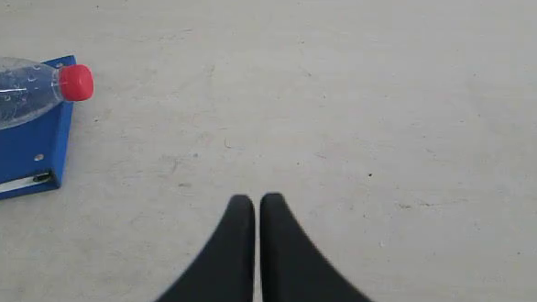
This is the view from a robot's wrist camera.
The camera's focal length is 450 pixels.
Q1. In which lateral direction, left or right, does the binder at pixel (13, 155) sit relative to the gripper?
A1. I'm going with left.

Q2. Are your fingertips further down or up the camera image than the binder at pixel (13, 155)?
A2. The fingertips are further down in the camera image.

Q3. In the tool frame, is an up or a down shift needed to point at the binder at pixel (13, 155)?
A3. It's down.

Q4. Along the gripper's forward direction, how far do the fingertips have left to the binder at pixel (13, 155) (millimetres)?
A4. 245 millimetres along the approach axis.

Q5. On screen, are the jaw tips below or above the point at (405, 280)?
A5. The jaw tips appear above the point at (405, 280) in the picture.

